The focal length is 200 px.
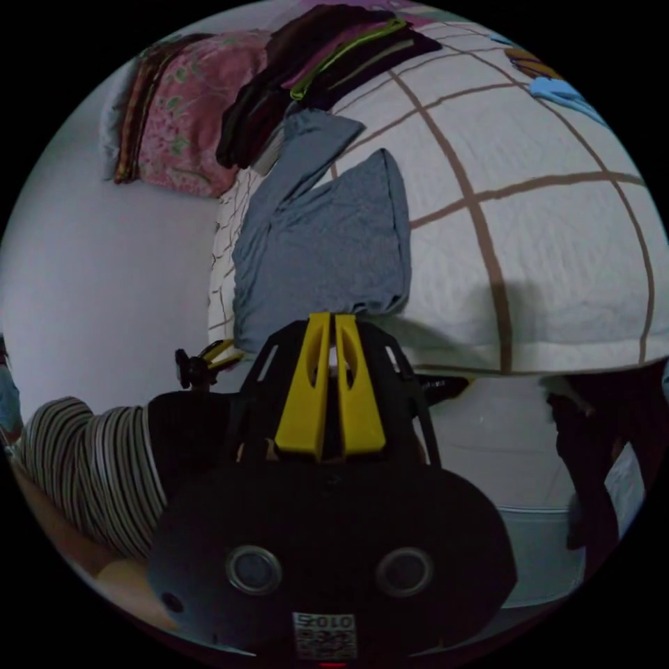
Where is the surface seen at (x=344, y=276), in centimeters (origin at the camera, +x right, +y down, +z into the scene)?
(2.1, -10.7, 30.1)

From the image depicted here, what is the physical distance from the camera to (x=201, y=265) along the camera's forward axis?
104.9 centimetres

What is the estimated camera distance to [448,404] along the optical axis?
878 millimetres

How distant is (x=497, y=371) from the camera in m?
0.185

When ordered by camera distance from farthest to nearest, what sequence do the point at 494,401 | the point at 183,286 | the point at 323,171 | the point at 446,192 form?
the point at 183,286, the point at 494,401, the point at 323,171, the point at 446,192

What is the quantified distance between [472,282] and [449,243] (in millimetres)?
54

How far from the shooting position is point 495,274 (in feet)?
0.487

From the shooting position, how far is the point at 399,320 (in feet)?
0.807

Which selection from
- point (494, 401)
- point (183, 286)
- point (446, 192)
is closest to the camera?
point (446, 192)

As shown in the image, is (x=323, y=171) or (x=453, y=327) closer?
(x=453, y=327)

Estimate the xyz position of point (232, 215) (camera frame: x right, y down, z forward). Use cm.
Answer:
(-59.1, -76.3, 93.5)

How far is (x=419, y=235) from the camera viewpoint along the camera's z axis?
0.692 ft

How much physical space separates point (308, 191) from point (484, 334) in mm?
447

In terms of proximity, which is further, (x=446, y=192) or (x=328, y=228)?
(x=328, y=228)

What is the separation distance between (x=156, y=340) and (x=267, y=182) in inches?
39.97

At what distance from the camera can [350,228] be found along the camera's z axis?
289mm

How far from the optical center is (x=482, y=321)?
0.561ft

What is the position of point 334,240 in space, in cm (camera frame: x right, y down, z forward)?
(0.6, -18.1, 31.6)

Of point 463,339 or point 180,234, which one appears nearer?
point 463,339

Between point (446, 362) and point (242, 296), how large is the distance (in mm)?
610

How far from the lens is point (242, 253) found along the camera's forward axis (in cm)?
63.5

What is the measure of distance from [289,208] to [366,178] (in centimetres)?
21.3

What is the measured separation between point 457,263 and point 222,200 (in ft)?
5.251
